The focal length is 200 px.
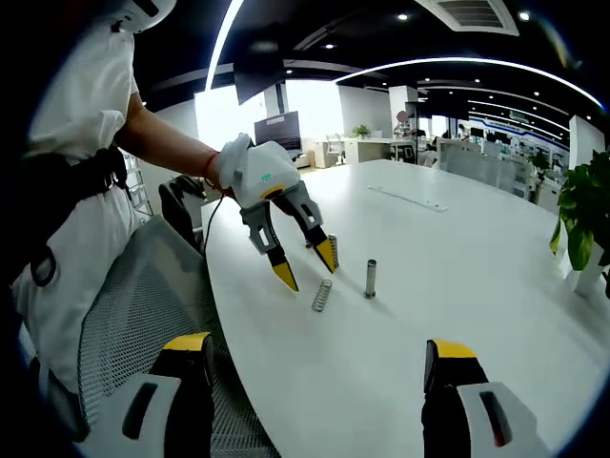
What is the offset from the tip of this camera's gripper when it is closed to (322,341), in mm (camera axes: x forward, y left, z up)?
(94, -6, -52)

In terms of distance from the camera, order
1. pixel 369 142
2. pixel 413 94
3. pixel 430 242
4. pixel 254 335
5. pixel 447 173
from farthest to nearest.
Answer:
pixel 413 94, pixel 369 142, pixel 447 173, pixel 430 242, pixel 254 335

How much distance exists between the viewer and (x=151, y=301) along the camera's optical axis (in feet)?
0.626

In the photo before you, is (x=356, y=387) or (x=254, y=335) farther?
(x=254, y=335)

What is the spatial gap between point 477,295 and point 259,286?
0.347 meters

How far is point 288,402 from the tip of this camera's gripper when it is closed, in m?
0.105

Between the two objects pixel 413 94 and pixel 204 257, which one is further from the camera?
pixel 413 94

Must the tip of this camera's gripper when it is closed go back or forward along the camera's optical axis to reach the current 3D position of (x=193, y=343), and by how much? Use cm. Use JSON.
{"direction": "back", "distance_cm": 4.3}

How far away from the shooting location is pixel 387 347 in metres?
0.198

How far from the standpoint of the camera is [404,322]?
0.732ft

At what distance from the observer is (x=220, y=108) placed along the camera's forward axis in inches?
125.41

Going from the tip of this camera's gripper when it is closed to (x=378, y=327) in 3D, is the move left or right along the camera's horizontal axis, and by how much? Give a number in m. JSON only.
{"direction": "right", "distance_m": 0.075}

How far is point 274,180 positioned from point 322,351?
0.628 feet

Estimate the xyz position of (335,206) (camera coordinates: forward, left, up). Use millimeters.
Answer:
(570, -60, 108)

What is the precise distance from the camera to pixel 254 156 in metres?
0.186

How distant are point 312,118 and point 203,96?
2.633m

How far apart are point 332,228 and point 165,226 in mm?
370

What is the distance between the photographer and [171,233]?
0.349m

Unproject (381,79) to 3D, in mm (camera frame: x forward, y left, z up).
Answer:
(4155, -1949, 4750)

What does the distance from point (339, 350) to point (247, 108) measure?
4.673 meters

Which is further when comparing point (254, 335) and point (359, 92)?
point (359, 92)

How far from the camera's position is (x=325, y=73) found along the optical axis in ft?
12.355

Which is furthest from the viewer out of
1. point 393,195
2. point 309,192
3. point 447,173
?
point 447,173

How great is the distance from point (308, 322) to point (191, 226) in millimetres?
1059

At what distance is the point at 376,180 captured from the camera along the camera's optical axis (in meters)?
0.773

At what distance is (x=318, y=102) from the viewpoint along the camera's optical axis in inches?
162.99

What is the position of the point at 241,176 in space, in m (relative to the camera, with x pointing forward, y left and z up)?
(0.189, 0.074, 0.070)
